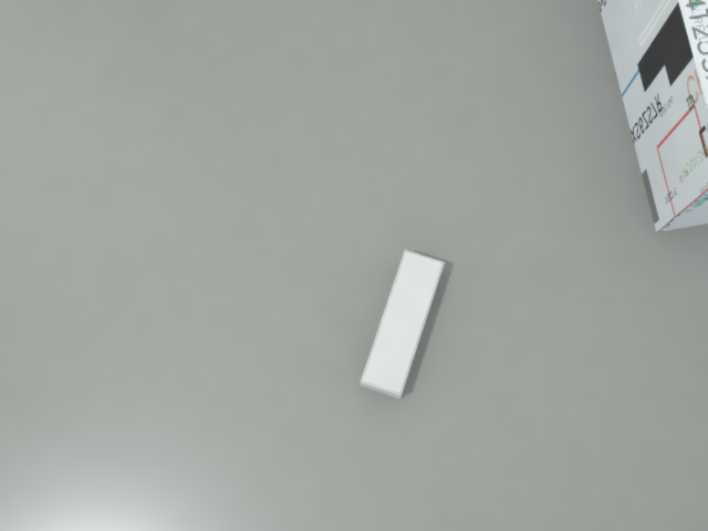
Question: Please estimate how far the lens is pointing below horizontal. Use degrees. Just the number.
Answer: 77

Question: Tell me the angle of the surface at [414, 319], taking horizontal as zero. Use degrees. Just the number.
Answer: 0

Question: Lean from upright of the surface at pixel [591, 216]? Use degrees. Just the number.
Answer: 90

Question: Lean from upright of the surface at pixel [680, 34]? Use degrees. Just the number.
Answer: 0

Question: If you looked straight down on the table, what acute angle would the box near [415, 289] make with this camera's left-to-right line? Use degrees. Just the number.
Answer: 71

